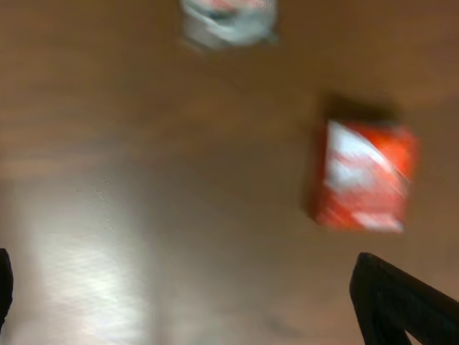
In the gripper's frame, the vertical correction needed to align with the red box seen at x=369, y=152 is 44 millimetres down.
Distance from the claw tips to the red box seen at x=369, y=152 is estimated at 239 millimetres.
